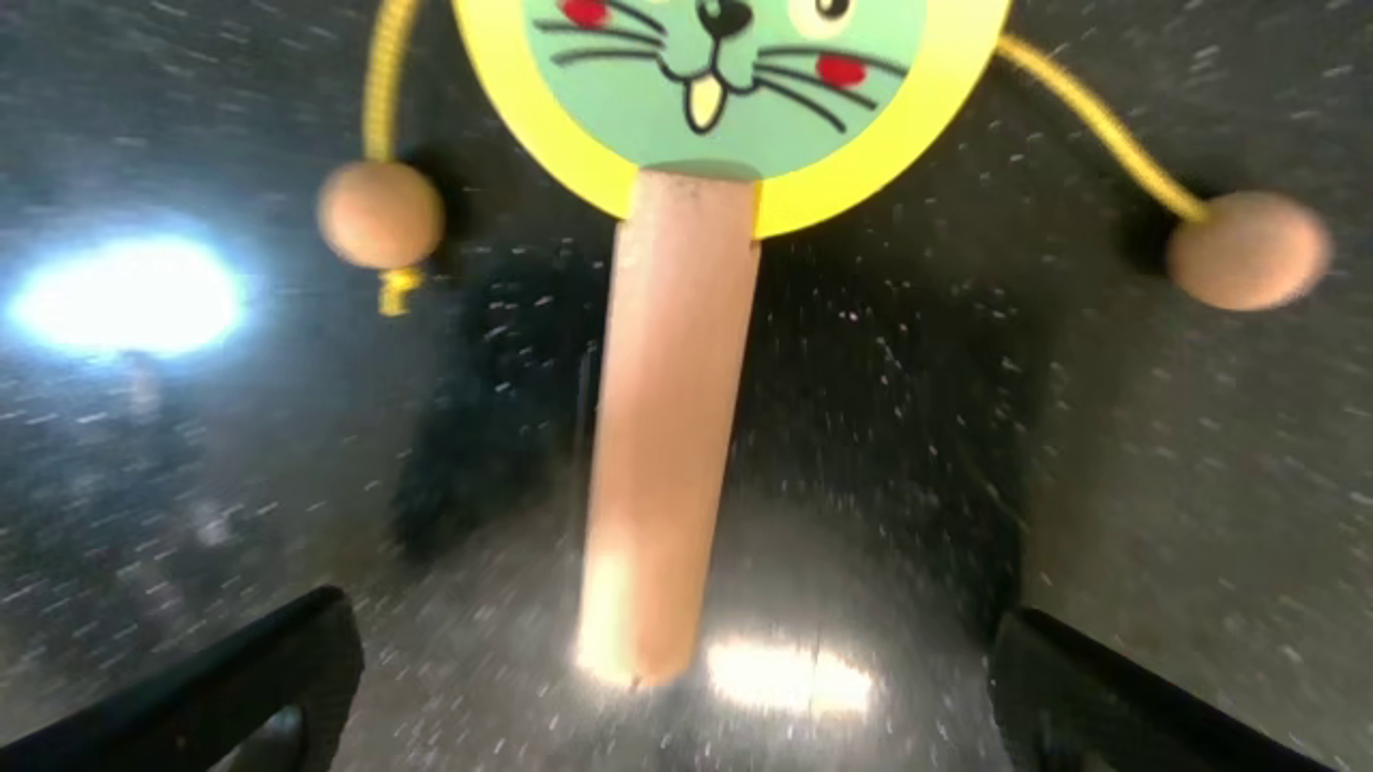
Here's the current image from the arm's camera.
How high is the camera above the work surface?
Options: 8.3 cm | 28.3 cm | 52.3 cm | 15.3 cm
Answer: 8.3 cm
